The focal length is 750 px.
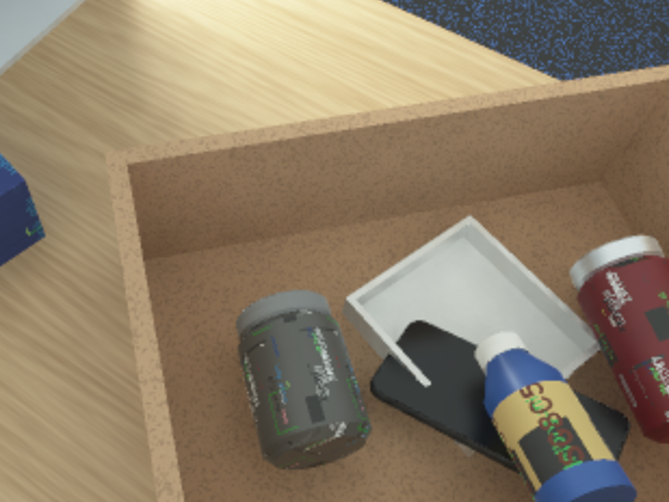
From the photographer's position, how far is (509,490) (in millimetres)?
501

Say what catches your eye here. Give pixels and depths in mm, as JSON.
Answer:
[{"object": "bottle", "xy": [551, 438], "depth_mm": 430}, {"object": "jar", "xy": [659, 342], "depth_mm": 482}]

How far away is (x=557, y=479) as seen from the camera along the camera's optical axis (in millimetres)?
418

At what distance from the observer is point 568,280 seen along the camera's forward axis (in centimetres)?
59.1

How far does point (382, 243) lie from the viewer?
58.7 cm

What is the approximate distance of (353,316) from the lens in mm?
538

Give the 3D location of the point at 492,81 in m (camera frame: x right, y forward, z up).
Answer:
(0.140, 0.698, 0.154)

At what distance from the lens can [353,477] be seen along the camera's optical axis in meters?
0.490

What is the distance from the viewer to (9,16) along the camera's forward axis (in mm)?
664

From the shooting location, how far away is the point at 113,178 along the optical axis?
0.447 m
